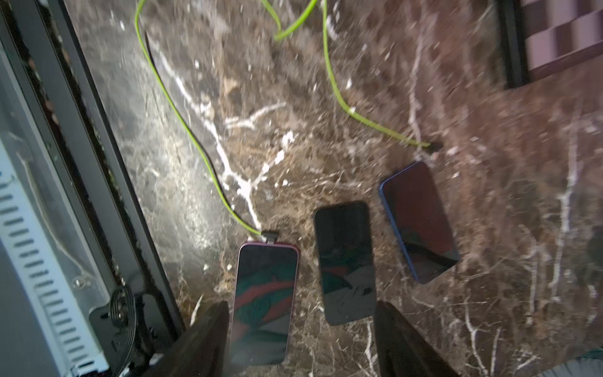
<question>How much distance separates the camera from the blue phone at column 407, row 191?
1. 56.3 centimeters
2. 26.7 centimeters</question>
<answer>2. 26.7 centimeters</answer>
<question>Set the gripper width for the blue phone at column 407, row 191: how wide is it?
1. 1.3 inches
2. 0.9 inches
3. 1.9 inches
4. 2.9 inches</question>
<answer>4. 2.9 inches</answer>
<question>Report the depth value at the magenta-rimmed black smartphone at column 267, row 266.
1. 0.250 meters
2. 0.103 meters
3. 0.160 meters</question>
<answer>1. 0.250 meters</answer>
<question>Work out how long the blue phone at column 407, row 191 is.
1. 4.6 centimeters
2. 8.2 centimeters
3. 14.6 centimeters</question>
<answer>3. 14.6 centimeters</answer>
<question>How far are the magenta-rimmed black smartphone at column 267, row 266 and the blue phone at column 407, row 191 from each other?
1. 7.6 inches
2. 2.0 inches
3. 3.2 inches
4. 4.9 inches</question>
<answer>1. 7.6 inches</answer>
